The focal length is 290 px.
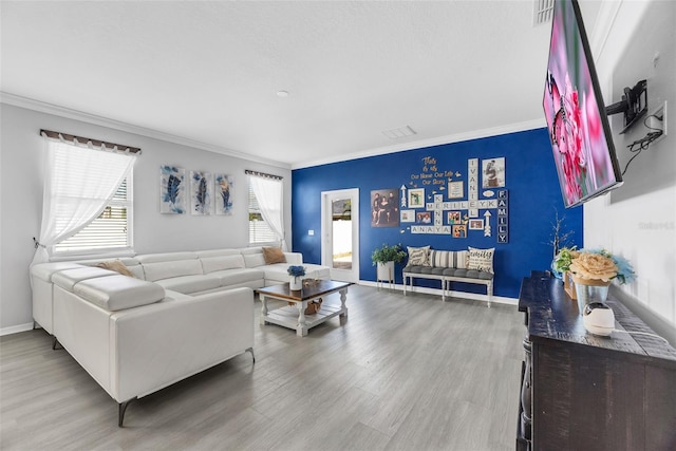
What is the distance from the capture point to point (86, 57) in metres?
2.62

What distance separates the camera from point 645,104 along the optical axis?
1.31 meters

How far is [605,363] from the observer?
0.98 meters

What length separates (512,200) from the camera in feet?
14.8

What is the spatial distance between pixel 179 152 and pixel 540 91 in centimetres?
530

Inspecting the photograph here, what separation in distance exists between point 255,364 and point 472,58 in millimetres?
3386

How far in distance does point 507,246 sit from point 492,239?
0.76ft

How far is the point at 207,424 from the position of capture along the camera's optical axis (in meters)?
1.82

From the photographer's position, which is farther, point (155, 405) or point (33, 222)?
point (33, 222)

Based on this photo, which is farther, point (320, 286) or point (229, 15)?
point (320, 286)

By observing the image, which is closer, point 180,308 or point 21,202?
point 180,308

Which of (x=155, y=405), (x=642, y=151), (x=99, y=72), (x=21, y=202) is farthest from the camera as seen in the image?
(x=21, y=202)

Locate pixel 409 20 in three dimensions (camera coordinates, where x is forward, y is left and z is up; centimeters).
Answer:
(217, -53, 152)

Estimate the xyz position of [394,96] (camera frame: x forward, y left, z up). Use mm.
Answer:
(3449, -668, 1523)

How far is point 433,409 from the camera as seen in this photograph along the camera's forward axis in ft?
6.47

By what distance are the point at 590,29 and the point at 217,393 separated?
3.89 m

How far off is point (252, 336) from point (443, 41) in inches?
118

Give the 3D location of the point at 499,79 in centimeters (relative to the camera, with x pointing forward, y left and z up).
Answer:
(306, -169, 153)

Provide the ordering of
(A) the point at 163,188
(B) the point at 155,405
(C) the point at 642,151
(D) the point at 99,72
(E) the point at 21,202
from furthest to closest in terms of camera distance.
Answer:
(A) the point at 163,188 → (E) the point at 21,202 → (D) the point at 99,72 → (B) the point at 155,405 → (C) the point at 642,151

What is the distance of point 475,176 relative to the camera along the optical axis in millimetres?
4781

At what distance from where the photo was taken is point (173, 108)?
3742 mm

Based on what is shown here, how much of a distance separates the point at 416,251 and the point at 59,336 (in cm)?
471

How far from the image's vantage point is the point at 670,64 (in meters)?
1.14
